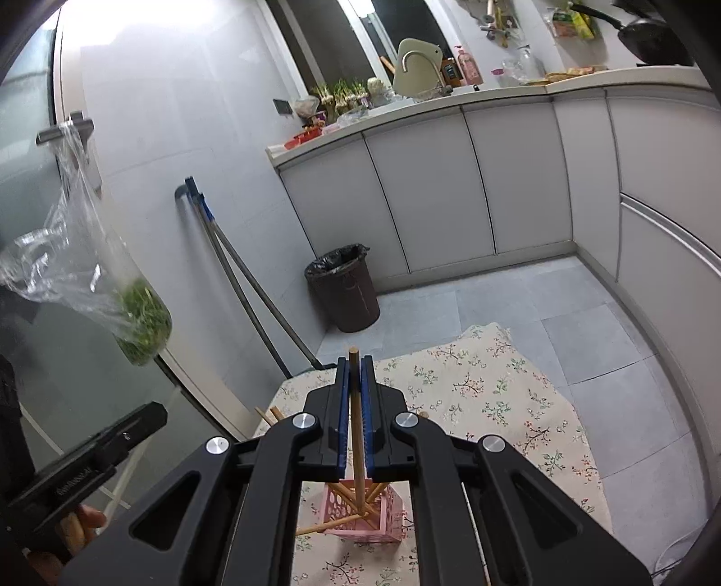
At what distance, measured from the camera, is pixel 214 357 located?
0.642 metres

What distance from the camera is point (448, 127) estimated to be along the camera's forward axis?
865mm

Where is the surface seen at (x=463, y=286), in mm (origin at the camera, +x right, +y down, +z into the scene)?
(473, -51, 1165)

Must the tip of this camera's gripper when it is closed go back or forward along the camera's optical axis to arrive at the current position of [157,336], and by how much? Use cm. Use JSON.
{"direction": "forward", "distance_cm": 15.1}

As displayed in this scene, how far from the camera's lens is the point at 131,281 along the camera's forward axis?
0.277 meters

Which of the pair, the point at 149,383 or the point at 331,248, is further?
the point at 331,248

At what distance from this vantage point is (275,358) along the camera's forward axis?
0.790 meters

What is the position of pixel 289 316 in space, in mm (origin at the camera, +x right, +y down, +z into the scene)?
(-247, 68, 1014)

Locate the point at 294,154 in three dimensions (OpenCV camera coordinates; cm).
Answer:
(-25.3, -59.5, 102.8)

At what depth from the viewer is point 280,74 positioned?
1.313 m

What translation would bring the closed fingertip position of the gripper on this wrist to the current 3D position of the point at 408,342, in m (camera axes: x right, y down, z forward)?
(0.191, 0.127, 0.875)

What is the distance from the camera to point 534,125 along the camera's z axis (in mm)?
759

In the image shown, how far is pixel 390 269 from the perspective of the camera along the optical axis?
1.258m

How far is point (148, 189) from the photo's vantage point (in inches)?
19.78

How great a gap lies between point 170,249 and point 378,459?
70.0 cm

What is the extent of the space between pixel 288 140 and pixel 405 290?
95.5 cm

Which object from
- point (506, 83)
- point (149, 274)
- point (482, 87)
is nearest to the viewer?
point (149, 274)

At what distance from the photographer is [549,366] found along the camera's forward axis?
2.140ft

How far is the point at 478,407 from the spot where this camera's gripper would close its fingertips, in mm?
351

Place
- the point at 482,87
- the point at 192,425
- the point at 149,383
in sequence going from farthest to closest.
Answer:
the point at 482,87 > the point at 192,425 > the point at 149,383

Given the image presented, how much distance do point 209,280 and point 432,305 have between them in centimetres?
85.4

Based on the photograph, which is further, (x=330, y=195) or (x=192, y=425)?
(x=330, y=195)

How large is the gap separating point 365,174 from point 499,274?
72.5 cm

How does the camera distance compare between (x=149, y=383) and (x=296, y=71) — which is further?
(x=296, y=71)

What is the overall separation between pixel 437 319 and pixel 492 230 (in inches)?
17.83

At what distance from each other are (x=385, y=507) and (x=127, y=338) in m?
0.355

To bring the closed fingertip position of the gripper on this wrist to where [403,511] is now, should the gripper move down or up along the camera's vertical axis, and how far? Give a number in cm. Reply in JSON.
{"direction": "down", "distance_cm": 25.7}
